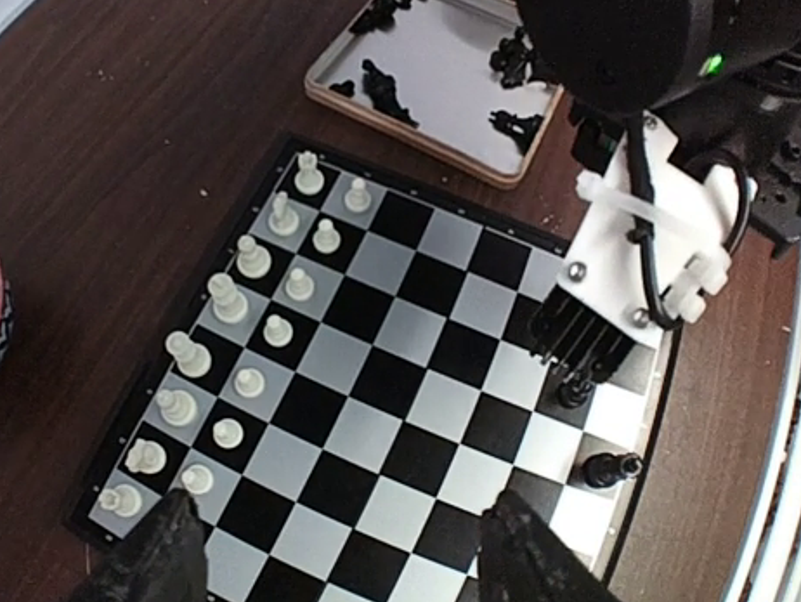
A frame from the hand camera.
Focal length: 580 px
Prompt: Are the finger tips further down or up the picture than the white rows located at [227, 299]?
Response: down

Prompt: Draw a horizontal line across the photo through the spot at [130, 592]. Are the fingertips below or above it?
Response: above

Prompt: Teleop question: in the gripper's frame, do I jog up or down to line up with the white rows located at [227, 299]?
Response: down

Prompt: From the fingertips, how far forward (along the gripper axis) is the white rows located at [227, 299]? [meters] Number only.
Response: 0.190

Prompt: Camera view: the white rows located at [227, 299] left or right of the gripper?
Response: left

